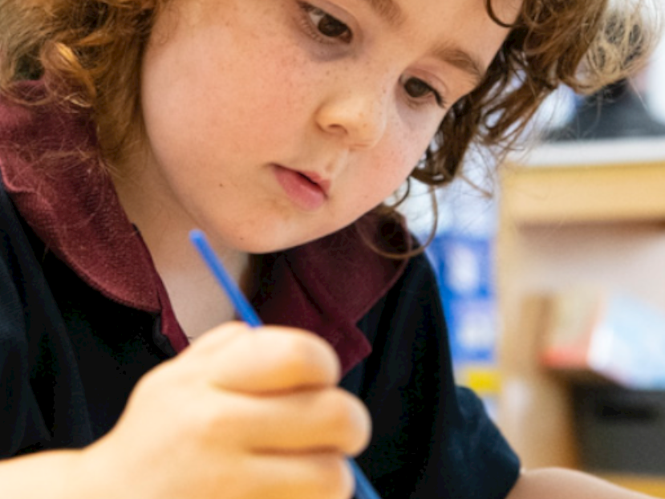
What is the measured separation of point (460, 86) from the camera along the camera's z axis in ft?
2.21

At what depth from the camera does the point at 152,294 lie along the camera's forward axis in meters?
0.65

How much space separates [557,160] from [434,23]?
121 cm

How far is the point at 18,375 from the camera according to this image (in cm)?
58

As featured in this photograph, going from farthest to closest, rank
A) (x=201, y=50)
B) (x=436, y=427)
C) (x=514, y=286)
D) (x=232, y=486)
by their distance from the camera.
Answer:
(x=514, y=286) > (x=436, y=427) > (x=201, y=50) > (x=232, y=486)

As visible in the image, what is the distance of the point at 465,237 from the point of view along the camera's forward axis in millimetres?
1875

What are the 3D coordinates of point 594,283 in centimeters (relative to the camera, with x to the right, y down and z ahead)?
(38, 5, 193)

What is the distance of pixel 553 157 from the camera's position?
71.1 inches

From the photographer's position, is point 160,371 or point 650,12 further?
point 650,12

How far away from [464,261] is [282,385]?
5.02 feet

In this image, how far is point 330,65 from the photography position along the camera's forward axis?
617mm

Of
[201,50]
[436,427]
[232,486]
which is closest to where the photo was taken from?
[232,486]

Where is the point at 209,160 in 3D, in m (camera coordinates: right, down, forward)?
(-0.06, -0.04, 0.64)

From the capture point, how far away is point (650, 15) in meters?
0.93

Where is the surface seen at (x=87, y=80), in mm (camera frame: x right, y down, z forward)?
(-126, -87, 681)

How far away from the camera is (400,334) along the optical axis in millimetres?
833

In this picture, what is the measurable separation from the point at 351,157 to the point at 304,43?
6 cm

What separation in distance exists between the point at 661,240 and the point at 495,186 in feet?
3.70

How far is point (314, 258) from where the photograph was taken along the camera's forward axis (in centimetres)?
78

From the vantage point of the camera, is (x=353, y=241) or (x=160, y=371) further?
(x=353, y=241)

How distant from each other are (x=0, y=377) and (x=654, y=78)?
2776 mm

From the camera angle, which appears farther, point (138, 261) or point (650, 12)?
point (650, 12)

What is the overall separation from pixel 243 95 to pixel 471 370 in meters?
1.24
